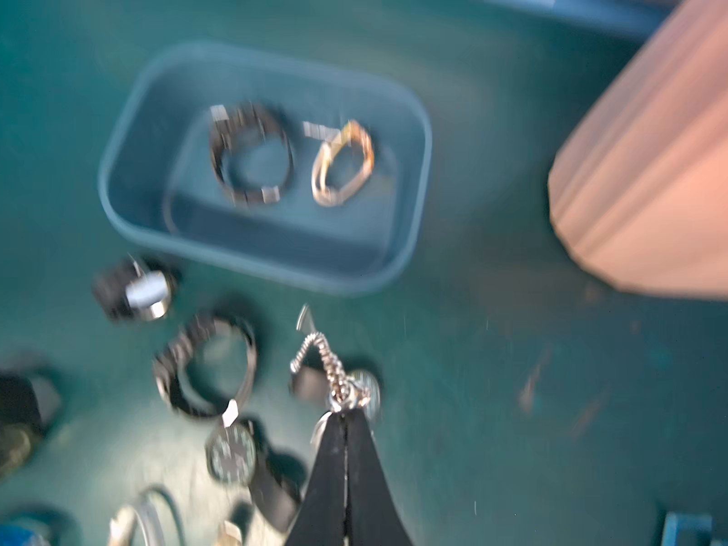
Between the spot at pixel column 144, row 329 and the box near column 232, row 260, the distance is 12 cm.
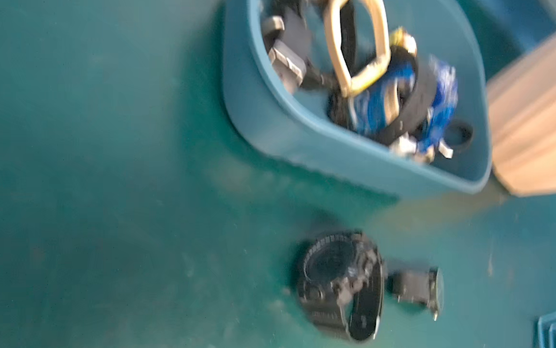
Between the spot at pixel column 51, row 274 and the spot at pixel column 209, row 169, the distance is 10 cm.
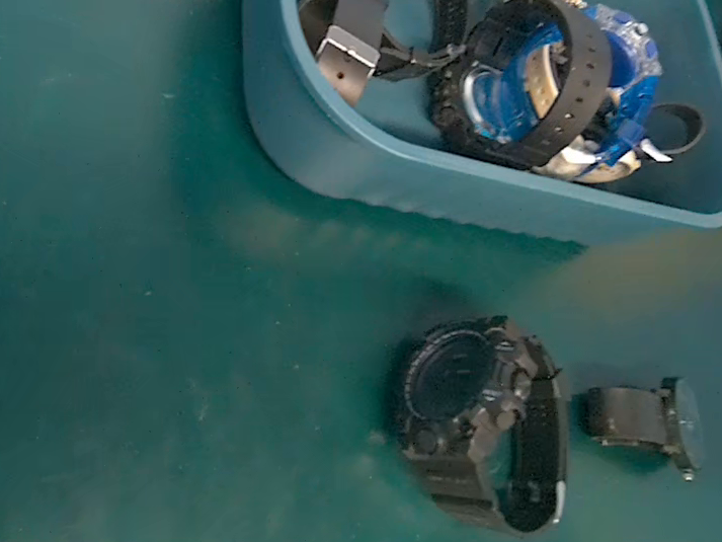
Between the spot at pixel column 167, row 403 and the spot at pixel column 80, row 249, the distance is 6 cm.
